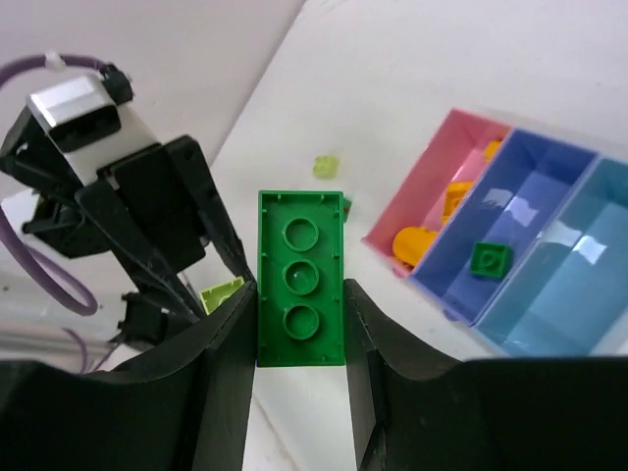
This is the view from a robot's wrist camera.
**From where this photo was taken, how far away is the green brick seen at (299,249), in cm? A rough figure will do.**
14

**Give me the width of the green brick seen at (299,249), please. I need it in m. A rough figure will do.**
0.03

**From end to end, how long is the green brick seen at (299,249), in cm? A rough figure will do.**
6

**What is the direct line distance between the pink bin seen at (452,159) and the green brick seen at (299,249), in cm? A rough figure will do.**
34

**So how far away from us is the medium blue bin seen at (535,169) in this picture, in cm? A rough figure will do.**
38

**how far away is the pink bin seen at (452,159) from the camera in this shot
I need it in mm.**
427

